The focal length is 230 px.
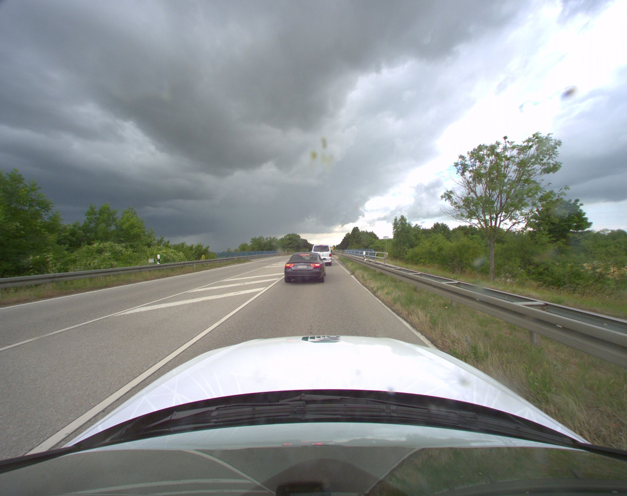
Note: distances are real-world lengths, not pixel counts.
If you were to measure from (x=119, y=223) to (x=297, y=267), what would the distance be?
16412mm

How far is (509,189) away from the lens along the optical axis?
9256 millimetres

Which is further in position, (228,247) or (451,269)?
(228,247)

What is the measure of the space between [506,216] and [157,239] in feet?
82.2

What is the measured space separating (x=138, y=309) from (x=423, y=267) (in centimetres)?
1586

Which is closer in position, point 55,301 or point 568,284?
point 55,301

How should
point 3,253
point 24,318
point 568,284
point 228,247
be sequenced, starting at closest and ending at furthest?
point 24,318
point 568,284
point 3,253
point 228,247

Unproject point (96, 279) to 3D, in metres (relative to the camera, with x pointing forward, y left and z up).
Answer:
(12.38, 11.71, -1.69)

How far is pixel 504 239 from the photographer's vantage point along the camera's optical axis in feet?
35.3

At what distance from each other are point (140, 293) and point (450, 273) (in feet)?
49.7

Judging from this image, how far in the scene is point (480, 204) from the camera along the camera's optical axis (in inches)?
401

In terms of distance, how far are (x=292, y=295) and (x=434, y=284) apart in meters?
4.38

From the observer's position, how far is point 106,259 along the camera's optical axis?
1345cm

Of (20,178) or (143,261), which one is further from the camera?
(143,261)

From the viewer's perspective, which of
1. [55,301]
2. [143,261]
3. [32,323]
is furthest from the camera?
[143,261]

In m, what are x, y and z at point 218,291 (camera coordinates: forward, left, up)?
(8.63, 3.66, -1.65)

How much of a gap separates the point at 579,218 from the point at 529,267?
36.6 meters

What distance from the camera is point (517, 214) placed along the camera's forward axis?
998cm

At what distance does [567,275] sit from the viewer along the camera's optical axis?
27.7 ft

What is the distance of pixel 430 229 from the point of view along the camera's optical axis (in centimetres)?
7890

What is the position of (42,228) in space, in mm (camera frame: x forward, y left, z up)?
(10630, 12496, 811)

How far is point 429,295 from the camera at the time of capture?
22.0 ft

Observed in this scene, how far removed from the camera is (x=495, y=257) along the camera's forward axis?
35.8 ft
